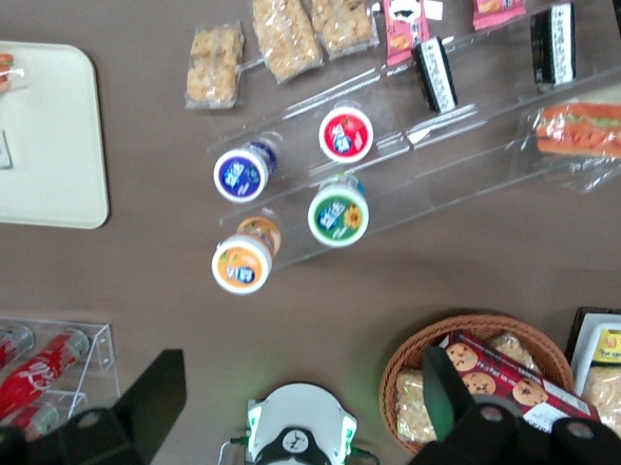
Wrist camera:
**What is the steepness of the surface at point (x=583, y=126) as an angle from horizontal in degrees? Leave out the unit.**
66

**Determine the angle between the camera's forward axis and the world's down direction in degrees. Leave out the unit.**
20

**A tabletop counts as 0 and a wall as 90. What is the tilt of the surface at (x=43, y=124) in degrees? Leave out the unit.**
0

